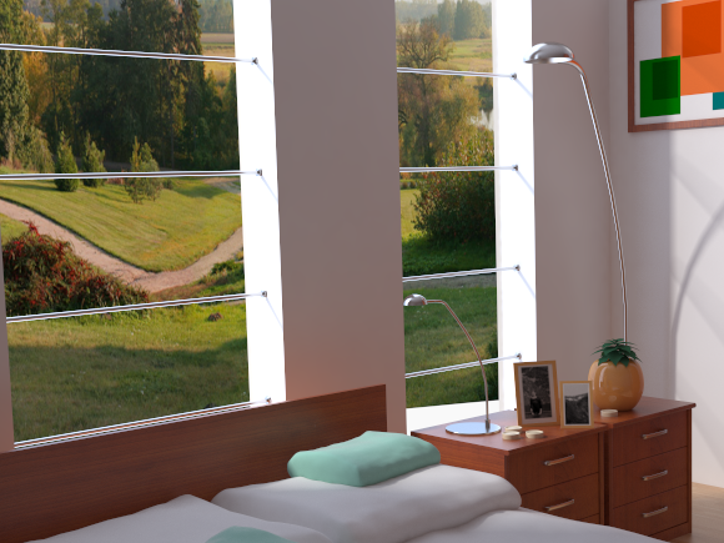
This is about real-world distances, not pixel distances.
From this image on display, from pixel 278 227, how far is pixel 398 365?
68 cm

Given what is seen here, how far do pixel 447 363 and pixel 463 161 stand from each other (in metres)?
1.11

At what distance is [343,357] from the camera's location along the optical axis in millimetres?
3546

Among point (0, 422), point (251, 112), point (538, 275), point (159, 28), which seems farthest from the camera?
point (159, 28)

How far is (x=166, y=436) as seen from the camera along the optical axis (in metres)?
2.81

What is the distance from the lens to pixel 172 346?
5442 mm

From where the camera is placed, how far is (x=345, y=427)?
3222 mm

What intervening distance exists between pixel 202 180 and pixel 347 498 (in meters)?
3.10

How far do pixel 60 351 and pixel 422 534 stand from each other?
116 inches

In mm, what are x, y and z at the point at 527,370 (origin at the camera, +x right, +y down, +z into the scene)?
(490, 294, 3318)

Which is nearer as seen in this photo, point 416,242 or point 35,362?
point 35,362

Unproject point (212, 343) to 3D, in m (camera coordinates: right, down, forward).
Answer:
(-0.75, 0.37, 5.55)

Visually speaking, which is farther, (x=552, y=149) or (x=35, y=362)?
(x=35, y=362)

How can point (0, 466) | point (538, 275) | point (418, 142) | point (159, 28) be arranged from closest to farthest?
1. point (0, 466)
2. point (538, 275)
3. point (159, 28)
4. point (418, 142)

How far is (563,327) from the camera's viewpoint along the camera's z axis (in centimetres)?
429

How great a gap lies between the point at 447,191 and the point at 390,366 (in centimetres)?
252

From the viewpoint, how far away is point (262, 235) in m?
3.42

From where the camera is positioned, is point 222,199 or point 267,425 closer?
point 267,425

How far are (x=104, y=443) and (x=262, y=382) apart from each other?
0.85 m

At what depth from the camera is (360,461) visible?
2.82 m

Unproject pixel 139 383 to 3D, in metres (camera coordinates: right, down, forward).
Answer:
(-1.09, 0.55, 5.35)

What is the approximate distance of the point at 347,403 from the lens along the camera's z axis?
3225 mm

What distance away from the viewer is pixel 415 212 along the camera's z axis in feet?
19.7
